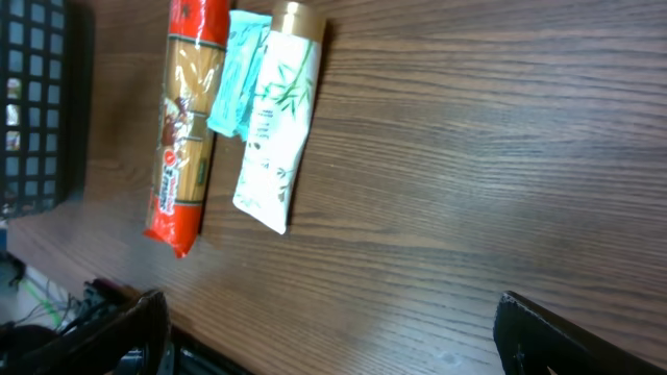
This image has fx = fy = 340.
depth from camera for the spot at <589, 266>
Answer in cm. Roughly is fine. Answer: That's 23 cm.
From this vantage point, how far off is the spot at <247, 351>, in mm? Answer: It's roughly 391 mm from the lens.
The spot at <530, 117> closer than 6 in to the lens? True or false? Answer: False
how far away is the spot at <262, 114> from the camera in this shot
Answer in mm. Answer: About 310 mm from the camera.
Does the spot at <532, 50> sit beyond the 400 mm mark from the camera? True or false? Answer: False
